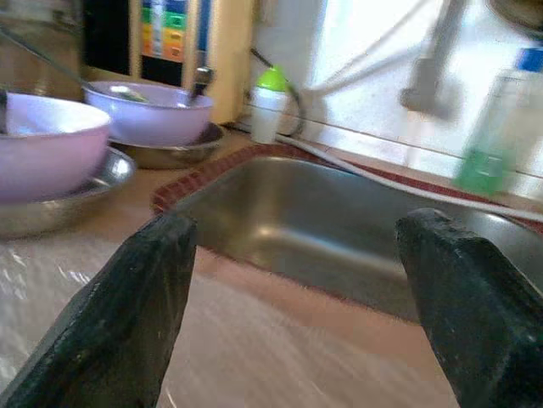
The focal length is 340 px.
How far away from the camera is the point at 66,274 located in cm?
19.3

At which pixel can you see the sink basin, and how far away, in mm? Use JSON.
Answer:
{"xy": [339, 229], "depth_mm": 547}

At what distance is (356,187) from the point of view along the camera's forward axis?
20.40 inches

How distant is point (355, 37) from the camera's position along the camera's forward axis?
54.0cm

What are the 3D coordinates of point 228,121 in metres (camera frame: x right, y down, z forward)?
(-0.068, -0.124, 0.543)

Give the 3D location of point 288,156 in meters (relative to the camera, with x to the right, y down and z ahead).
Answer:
(0.026, -0.067, 0.536)

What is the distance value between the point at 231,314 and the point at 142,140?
0.817ft

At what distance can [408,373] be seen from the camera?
6.70 inches

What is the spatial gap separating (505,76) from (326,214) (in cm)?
31.0

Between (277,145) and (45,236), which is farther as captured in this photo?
(277,145)

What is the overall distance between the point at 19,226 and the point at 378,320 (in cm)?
22.7

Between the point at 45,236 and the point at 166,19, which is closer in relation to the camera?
the point at 45,236

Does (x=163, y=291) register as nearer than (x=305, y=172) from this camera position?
Yes

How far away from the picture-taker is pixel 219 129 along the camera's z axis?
42.9 centimetres

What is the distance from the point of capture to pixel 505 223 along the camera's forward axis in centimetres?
45.6

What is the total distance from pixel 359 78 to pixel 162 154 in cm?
36.0

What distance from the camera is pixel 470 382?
6.8 cm

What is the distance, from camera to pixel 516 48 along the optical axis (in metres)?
0.483
